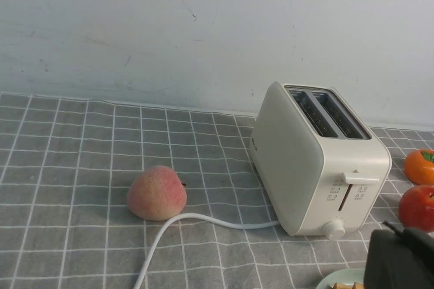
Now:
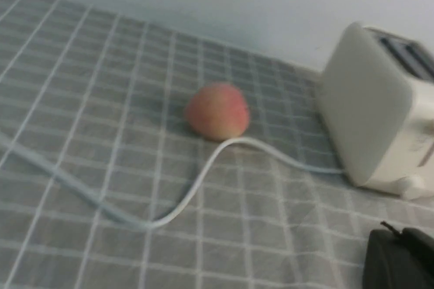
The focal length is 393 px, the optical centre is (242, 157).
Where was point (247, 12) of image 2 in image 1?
[180, 74]
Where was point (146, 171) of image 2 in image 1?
[94, 274]
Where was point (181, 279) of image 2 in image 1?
out of view
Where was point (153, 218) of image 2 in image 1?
out of view
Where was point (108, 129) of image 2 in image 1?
[56, 235]
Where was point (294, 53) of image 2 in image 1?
[231, 101]
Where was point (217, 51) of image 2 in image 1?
[156, 119]
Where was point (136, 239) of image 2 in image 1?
out of view
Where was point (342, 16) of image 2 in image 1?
[268, 64]
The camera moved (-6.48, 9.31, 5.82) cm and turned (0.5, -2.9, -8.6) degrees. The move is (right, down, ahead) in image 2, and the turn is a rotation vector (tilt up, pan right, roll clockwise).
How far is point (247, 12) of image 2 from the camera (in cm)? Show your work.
Match in image 1: (180, 74)
Lens distortion: small
Corrected for the turn = (180, 74) rotated by (-0.5, 2.9, 8.6) degrees = (213, 71)
Disparity in y = 71 - 12 = 59 px
Pixels from centre = 71 - 157 = -86 px
Depth = (focal length * move down - pixels from centre * move ahead) / disparity = (393 * 9.31 - (-86) * 5.82) / 59 = (3658.83 - (-500.52)) / 59 = 4159.35 / 59 = 70.5 cm
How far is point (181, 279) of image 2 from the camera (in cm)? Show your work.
Match in image 1: out of view, so can't triangulate
Depth ~ 31.6 cm
